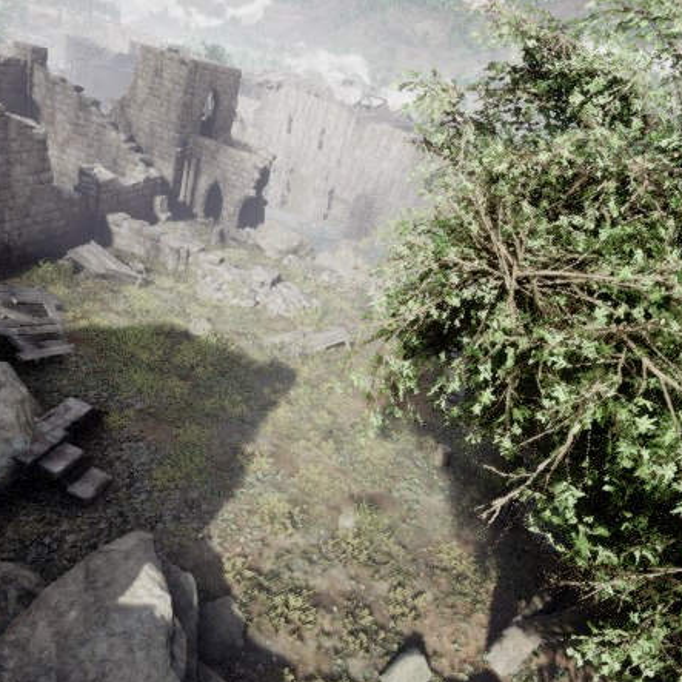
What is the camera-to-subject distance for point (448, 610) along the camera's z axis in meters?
11.3

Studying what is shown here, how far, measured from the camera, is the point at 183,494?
40.2ft

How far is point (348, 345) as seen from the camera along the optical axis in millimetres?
20380

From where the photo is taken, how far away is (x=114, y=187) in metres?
24.7

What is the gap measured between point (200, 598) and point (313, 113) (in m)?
64.4

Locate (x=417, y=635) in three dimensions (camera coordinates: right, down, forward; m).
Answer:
(1.55, 6.07, 10.67)

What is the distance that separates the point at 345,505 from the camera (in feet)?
43.7

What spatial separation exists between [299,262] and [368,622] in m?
21.3

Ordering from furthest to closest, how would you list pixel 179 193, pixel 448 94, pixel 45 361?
pixel 179 193 → pixel 45 361 → pixel 448 94

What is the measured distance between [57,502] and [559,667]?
11399 mm

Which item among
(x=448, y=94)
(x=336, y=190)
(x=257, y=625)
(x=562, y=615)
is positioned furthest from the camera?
(x=336, y=190)

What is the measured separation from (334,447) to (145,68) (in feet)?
96.2

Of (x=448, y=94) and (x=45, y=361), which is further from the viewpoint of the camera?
(x=45, y=361)

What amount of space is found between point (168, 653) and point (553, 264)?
7.85 m

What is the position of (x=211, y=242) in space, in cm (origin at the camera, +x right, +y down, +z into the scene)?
(-786, -598, 2895)

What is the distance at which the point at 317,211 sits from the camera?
56.6m

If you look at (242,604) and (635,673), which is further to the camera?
(635,673)

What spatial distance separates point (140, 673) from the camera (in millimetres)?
7263

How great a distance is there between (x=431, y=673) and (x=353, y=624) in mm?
1668

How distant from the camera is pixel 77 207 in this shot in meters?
23.2

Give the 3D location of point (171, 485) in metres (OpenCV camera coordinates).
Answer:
(-4.31, 3.64, 12.33)

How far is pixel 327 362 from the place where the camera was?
64.6 feet
